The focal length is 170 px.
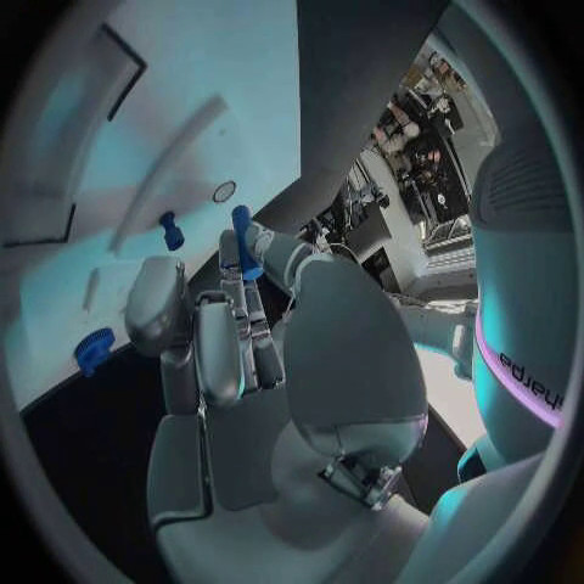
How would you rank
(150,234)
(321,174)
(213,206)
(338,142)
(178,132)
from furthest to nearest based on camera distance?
(321,174)
(338,142)
(213,206)
(150,234)
(178,132)

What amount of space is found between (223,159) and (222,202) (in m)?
0.045

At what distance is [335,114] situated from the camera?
0.131m

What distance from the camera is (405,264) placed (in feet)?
9.284

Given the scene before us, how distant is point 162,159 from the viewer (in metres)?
0.062

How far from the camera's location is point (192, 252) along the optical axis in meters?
0.181

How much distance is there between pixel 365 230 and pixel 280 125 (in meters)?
1.611

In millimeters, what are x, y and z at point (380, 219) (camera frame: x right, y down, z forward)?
(903, -564, 1392)

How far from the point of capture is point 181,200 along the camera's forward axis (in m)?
0.097

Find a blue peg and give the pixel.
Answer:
[242, 235]

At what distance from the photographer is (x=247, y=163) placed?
121 millimetres

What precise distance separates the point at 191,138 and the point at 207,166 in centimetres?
2.5

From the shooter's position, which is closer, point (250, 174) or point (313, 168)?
point (250, 174)

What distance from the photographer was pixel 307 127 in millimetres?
129

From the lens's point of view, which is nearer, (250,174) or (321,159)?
(250,174)

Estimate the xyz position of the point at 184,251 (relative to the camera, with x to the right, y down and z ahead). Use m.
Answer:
(-0.116, -0.036, 0.161)

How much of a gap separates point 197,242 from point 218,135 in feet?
0.379

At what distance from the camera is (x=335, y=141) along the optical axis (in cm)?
18.6
